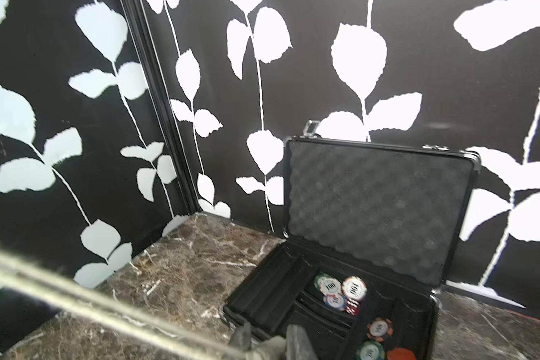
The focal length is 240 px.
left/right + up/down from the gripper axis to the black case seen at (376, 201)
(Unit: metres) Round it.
Right by 0.18 m, down by 0.10 m
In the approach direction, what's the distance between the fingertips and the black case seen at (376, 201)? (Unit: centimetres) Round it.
30 cm
